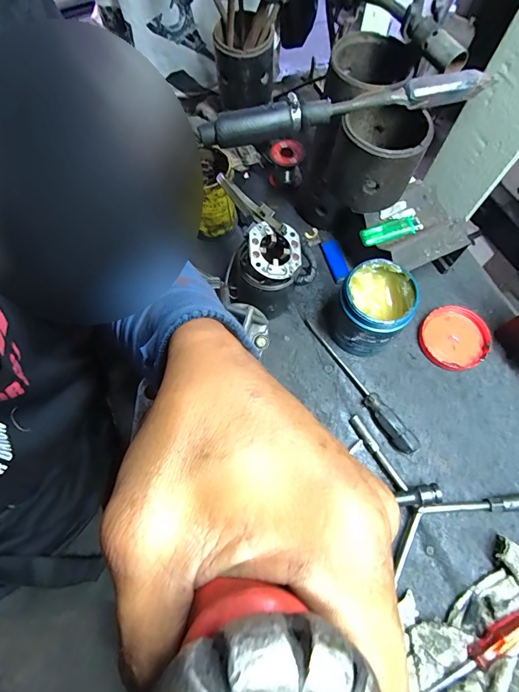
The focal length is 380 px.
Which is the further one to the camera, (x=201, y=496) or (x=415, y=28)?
(x=415, y=28)

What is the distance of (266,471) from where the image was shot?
0.106 m

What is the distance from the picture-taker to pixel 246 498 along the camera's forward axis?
0.103 metres

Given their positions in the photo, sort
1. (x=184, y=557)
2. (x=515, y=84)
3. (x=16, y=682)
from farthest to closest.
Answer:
(x=16, y=682), (x=515, y=84), (x=184, y=557)

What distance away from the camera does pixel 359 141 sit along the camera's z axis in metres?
0.360

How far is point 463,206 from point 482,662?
691mm

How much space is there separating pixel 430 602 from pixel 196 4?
875mm

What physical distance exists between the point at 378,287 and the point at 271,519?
1.416 ft

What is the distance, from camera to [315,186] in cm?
54.3

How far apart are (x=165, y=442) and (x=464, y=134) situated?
755 millimetres

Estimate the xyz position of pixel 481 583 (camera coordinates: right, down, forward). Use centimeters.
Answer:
(24.8, 26.5, 42.4)

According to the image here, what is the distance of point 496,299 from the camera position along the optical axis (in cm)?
55.5

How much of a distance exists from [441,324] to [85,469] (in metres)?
0.515

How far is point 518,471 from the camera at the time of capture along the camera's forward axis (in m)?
0.478

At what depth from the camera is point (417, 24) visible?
374 millimetres

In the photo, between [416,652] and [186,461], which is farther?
[416,652]

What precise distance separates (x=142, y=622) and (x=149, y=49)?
0.822 meters

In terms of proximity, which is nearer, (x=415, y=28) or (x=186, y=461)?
(x=186, y=461)

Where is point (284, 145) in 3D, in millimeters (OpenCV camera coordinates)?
(38, -312, 595)

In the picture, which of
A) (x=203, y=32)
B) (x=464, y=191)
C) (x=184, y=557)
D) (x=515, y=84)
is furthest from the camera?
(x=464, y=191)

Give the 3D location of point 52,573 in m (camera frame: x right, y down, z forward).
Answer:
(-0.244, 0.269, 0.451)

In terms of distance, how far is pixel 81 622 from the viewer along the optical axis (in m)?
1.048

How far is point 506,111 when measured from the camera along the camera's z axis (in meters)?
0.576
